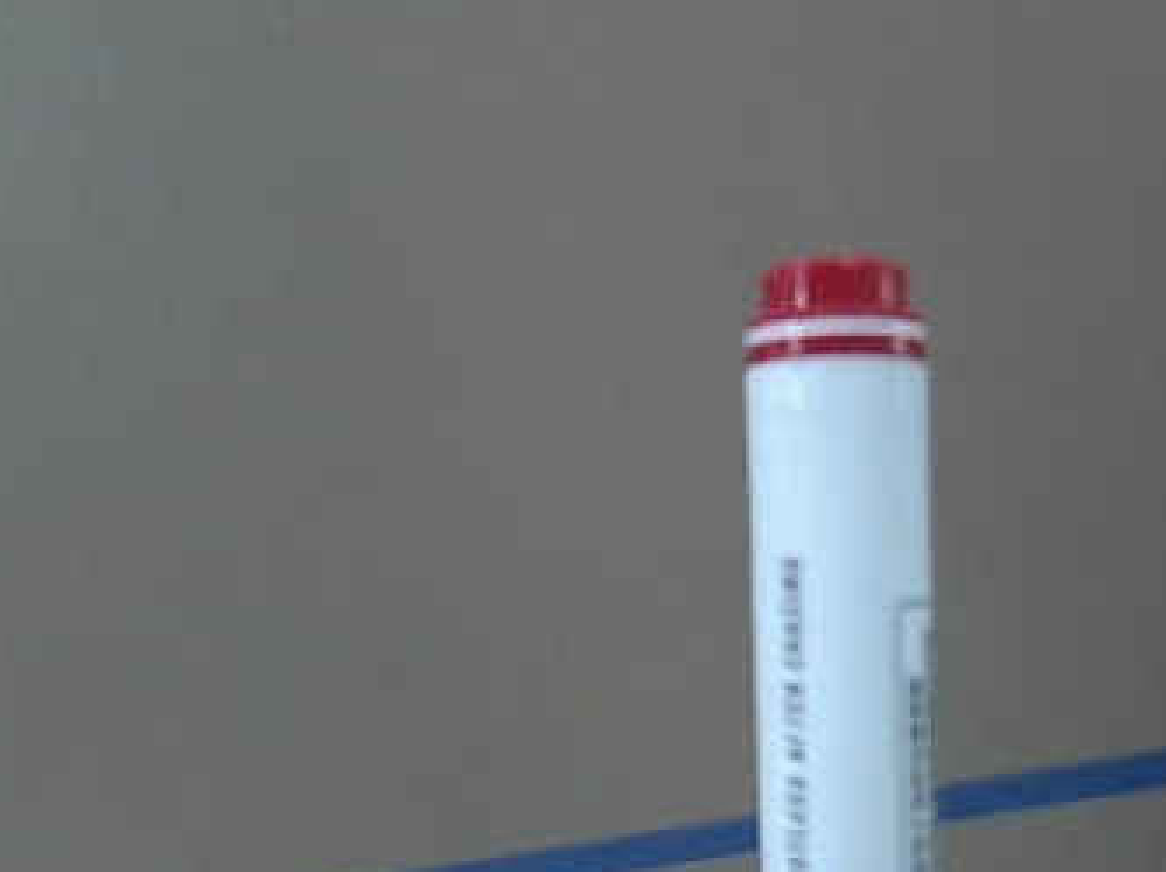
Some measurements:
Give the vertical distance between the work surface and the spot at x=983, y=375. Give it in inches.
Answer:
Measured up from the work surface, the spot at x=983, y=375 is at 0.0 inches.
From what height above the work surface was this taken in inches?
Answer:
The camera is 16.7 inches above the work surface.
